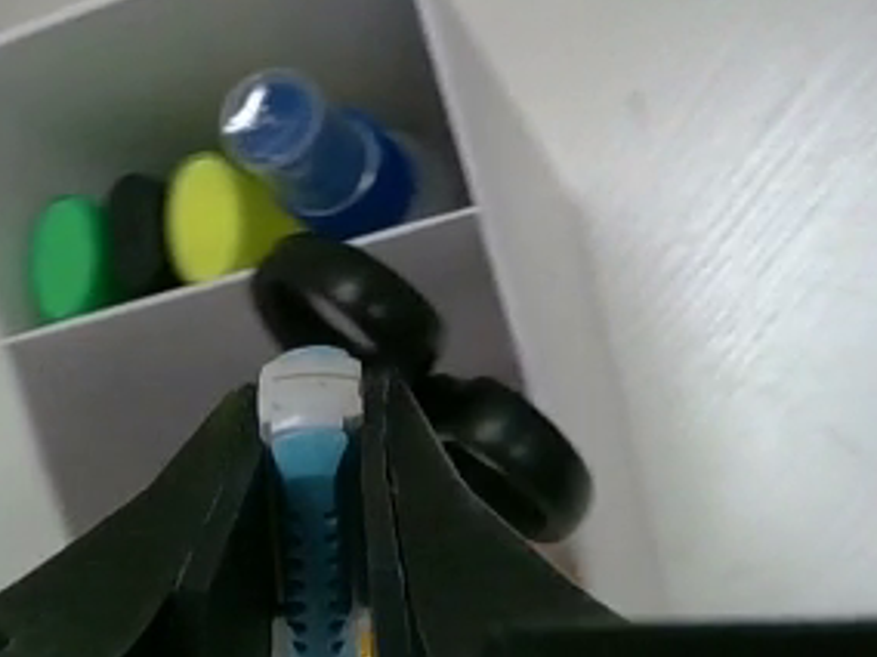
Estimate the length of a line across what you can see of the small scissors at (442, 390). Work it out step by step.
Actual span ≈ 5.9 cm
Edge pixels: (269, 254), (587, 504)
Span in the image = √((587 − 269)² + (504 − 254)²) = 405 px
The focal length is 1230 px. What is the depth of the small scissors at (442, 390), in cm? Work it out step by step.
Depth = focal length × actual span ÷ span in the image = 1230 × 5.9 ÷ 405 = 17.9 cm
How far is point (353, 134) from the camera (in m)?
0.20
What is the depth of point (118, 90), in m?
0.23
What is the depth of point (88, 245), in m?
0.23
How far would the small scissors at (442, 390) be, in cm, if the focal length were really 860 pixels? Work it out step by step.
Depth = focal length × actual span ÷ span in the image = 860 × 5.9 ÷ 405 = 12.5 cm
